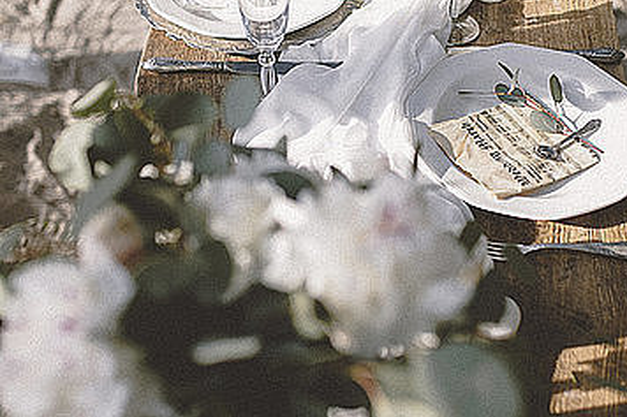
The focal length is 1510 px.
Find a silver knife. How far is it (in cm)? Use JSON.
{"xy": [222, 65], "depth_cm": 171.9}
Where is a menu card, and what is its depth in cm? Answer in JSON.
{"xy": [508, 150], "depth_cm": 161.1}
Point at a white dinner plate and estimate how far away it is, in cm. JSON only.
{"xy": [576, 104], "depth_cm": 167.6}
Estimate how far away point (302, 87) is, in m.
1.657
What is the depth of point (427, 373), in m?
1.035
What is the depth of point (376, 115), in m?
1.642
